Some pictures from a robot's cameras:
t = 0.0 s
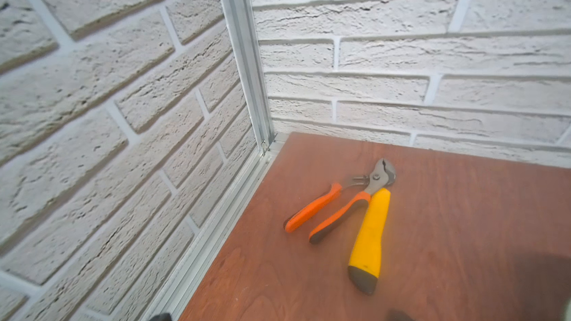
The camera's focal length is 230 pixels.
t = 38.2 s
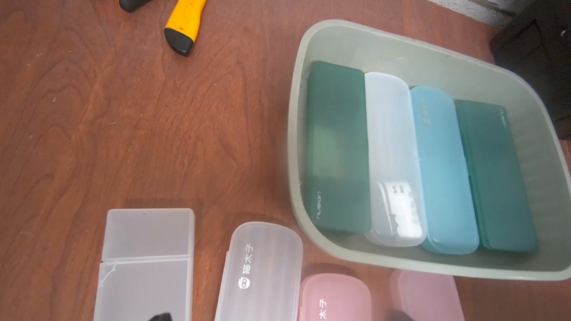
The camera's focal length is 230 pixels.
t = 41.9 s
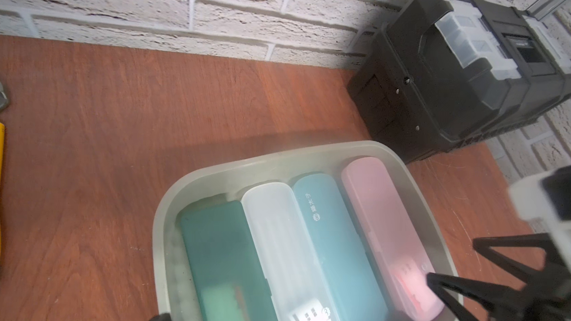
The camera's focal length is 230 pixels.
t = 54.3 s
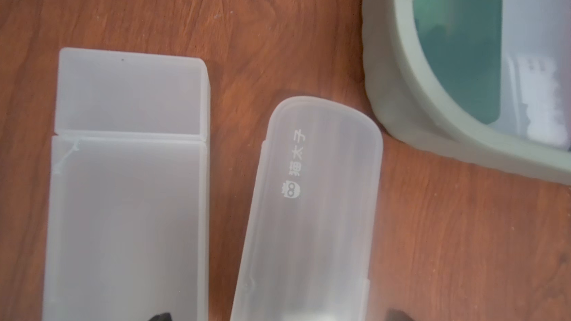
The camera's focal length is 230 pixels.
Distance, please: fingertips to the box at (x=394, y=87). 114 mm
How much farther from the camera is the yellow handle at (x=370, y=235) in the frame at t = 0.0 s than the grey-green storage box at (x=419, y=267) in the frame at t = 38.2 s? 91 mm
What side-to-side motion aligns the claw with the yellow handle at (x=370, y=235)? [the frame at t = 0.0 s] right by 115 mm
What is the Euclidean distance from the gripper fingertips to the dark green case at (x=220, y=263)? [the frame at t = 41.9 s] 163 mm
